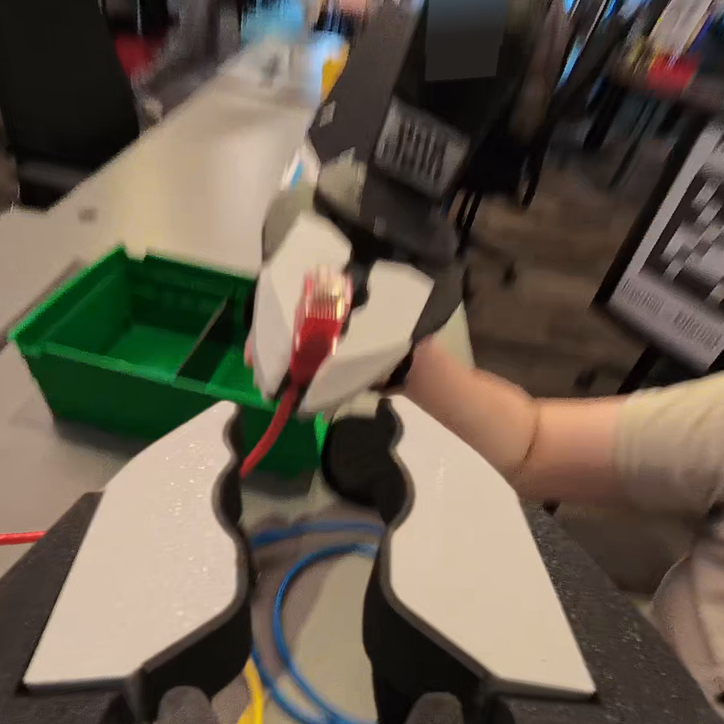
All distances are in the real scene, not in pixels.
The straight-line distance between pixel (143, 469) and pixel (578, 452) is 43cm.
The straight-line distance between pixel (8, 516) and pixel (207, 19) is 452cm.
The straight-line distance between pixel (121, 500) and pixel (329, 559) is 37cm.
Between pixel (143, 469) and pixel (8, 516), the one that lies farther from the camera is pixel (8, 516).
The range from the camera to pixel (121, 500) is 8cm.
